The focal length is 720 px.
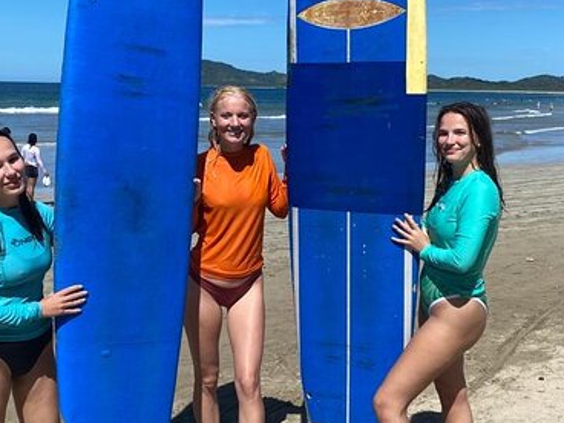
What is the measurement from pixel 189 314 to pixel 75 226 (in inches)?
25.3

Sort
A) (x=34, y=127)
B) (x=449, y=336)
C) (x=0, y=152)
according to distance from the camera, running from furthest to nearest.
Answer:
(x=34, y=127), (x=449, y=336), (x=0, y=152)

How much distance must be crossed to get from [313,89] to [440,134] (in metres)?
0.89

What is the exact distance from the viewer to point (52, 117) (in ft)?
123

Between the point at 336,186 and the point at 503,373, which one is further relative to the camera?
the point at 503,373

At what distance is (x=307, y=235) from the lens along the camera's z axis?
11.4 feet

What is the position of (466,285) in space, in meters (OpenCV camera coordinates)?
(0.68, 0.27, 2.68)

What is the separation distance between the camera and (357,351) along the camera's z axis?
11.2ft

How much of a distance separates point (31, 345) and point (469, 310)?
1558 mm

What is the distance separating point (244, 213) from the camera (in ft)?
9.77

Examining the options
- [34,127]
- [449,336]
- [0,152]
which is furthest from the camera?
[34,127]

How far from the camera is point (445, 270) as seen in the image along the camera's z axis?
266cm

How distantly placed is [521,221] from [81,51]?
844 centimetres

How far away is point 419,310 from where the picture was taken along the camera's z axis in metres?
2.99

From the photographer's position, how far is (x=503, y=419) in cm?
405

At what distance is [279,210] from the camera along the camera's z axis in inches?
127

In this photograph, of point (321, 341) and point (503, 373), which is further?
point (503, 373)

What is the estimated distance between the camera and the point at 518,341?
5319mm

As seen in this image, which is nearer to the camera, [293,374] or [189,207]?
[189,207]

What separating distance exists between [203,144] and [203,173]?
21.7m

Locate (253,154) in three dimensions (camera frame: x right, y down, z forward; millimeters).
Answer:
(-121, -246, 3071)

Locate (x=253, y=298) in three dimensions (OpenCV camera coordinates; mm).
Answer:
(-117, 354, 2989)

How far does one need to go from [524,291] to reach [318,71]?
4.04m
